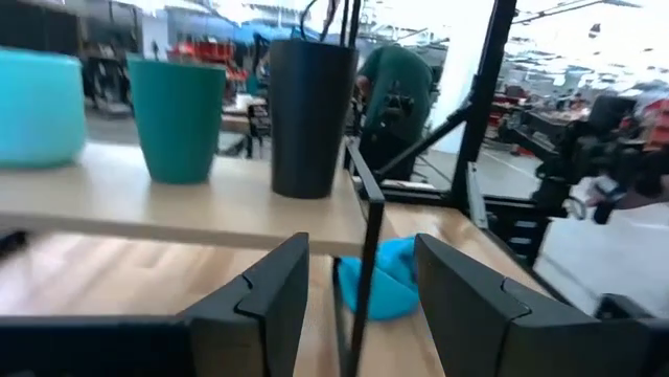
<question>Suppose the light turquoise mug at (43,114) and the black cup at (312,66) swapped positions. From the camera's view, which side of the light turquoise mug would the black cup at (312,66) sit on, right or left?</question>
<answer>left</answer>
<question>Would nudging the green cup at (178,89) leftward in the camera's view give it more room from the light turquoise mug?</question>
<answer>no</answer>
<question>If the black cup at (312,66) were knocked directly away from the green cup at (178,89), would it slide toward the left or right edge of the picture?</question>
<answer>right</answer>
